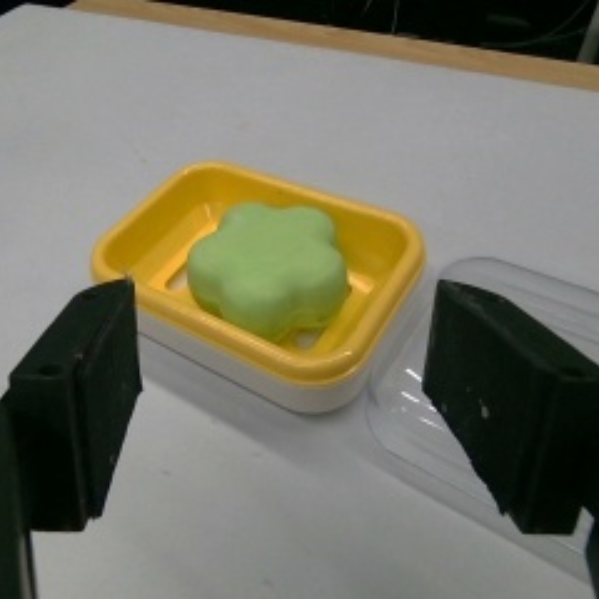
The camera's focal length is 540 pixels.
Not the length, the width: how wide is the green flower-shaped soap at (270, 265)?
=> About 5.9 cm
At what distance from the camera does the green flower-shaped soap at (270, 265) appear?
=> About 20.8 cm
